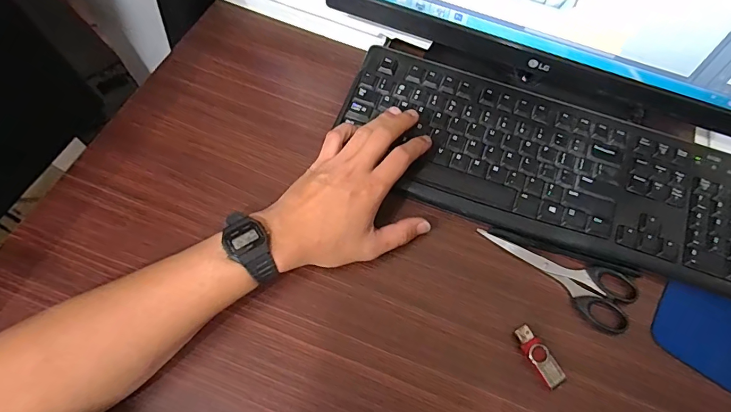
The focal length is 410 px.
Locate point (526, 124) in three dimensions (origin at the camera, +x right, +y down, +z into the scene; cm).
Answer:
(16.6, -8.4, 41.1)

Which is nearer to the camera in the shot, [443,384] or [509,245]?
[443,384]

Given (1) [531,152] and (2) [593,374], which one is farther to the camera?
(1) [531,152]

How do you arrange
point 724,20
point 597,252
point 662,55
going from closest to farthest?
point 724,20
point 662,55
point 597,252

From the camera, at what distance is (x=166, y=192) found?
41.6 centimetres

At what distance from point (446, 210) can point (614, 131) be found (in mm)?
195

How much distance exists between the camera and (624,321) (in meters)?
0.346

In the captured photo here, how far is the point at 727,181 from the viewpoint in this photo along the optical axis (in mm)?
378

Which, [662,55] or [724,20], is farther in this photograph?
[662,55]

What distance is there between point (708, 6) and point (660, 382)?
1.013ft

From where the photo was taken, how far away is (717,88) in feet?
1.059

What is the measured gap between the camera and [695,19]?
29.1cm

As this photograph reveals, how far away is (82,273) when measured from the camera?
38.0 cm

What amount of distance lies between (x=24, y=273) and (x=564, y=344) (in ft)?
1.546

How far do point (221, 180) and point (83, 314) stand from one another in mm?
168

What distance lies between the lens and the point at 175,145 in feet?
1.445

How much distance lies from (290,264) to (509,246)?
0.663 ft

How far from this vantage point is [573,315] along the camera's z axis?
1.156ft

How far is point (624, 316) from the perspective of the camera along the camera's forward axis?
34.8 cm

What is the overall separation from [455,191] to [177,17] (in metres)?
0.459

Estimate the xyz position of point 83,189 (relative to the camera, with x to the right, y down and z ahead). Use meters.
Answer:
(-0.263, -0.015, 0.413)

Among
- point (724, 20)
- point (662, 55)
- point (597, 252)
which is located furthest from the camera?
point (597, 252)

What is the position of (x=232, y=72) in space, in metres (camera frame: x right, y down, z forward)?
(-0.148, -0.150, 0.479)
